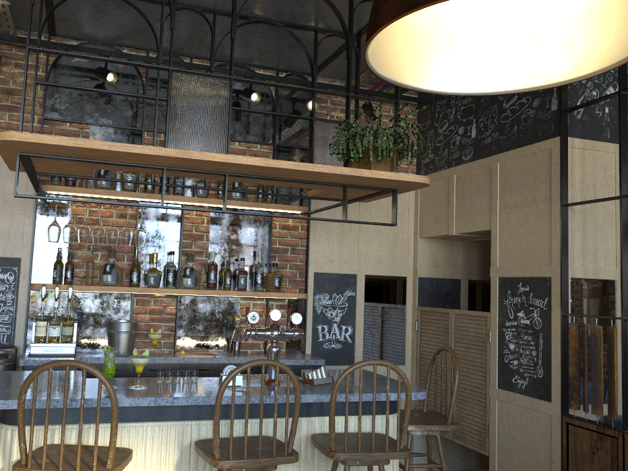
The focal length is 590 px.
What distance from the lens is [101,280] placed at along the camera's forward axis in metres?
4.21

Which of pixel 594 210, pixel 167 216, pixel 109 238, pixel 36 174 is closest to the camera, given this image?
pixel 109 238

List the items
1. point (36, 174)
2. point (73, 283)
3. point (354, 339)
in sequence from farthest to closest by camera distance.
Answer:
1. point (354, 339)
2. point (73, 283)
3. point (36, 174)

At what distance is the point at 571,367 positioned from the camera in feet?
12.0

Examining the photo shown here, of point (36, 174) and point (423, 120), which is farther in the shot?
point (423, 120)

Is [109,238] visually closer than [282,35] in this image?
Yes

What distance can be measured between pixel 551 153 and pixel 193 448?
2795 mm

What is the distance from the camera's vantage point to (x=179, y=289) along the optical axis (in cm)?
436

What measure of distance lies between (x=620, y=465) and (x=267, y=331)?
6.55 ft

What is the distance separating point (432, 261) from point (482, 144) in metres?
1.20

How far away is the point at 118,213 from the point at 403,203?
96.5 inches

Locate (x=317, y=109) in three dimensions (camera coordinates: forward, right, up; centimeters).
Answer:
(508, 3, 108)

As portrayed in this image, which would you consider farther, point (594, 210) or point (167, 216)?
point (167, 216)

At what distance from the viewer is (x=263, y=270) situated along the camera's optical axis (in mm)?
4701

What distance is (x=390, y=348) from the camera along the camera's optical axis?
5189mm

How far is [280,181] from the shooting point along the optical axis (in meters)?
3.49

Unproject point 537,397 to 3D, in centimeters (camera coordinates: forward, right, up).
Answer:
(388, 141, -102)

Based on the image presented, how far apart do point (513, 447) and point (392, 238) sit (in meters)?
1.94

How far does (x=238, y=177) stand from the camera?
3.39 m

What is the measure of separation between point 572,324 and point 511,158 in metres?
1.22

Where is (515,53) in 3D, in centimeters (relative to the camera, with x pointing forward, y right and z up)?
(98, 32, 29)

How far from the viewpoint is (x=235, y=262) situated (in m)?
4.72

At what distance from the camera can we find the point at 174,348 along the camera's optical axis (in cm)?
446
